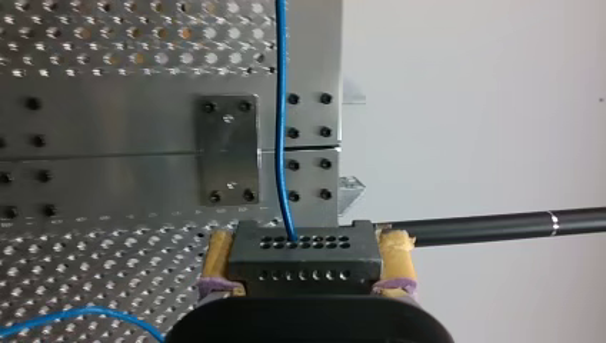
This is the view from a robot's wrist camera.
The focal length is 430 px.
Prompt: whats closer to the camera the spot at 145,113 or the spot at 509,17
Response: That's the spot at 145,113.

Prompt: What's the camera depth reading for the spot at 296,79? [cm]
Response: It's about 37.8 centimeters away.

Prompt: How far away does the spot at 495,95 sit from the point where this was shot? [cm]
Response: Approximately 44.3 centimeters.

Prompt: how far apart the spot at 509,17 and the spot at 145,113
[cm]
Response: I'd say 35.5 centimeters.

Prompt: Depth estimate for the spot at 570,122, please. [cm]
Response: The spot at 570,122 sits about 46.4 centimeters away.

